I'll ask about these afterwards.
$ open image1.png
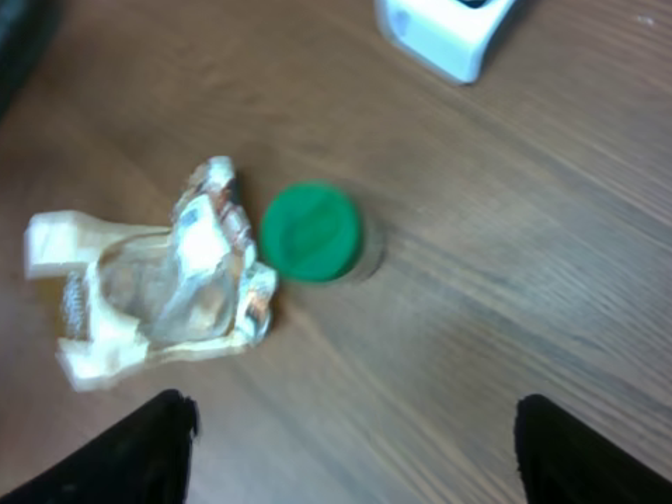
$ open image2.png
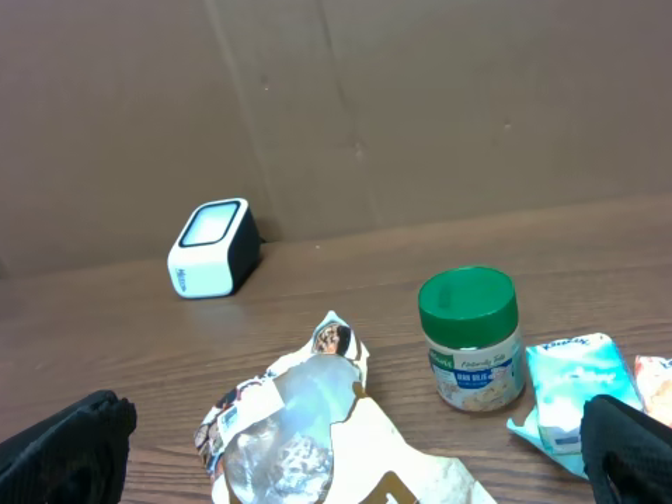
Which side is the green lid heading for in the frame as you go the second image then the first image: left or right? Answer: left
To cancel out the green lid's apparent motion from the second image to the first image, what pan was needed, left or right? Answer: left
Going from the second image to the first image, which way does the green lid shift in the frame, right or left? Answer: left
